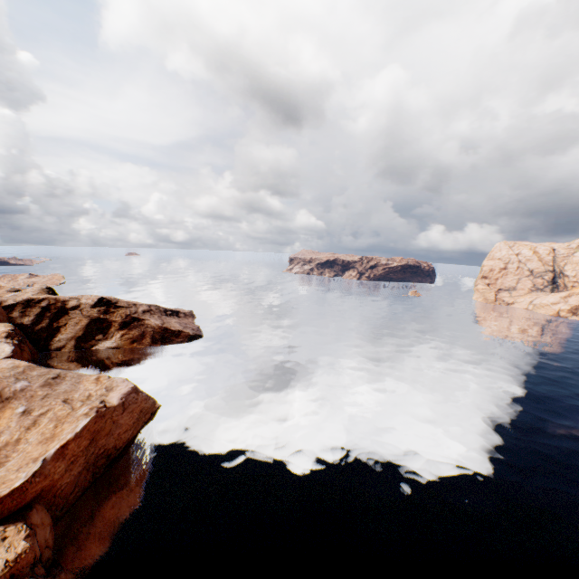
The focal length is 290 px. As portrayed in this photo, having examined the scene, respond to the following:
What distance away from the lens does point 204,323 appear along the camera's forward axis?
3061 inches

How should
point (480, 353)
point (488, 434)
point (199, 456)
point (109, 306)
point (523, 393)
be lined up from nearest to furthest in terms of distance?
point (199, 456) < point (488, 434) < point (523, 393) < point (109, 306) < point (480, 353)

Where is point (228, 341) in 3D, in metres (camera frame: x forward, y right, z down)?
(65.38, -13.79, 11.75)

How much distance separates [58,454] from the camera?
22453 millimetres

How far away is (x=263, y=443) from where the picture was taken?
33.6m

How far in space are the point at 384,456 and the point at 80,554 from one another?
28461mm

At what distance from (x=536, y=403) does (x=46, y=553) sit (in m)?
61.0

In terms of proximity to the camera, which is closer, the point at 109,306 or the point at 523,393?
the point at 523,393

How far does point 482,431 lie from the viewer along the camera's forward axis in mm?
37938

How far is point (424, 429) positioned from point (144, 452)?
33.9 metres

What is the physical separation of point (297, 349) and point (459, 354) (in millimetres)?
36446

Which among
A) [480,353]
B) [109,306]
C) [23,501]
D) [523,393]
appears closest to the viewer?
[23,501]

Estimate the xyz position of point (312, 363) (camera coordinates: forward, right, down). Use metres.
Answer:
(56.12, 4.47, 14.29)

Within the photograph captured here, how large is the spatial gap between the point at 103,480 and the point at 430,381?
48691 millimetres

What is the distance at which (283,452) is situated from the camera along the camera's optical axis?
106 ft

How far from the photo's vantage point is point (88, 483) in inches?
1027

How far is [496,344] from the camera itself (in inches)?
2872

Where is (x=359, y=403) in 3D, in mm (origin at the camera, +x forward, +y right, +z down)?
(42875, 10384, 16949)

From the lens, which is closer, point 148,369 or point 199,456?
point 199,456

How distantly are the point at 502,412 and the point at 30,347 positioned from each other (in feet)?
245

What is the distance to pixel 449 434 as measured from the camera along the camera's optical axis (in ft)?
121

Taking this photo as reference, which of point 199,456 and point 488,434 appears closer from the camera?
point 199,456

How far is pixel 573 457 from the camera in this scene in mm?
33938
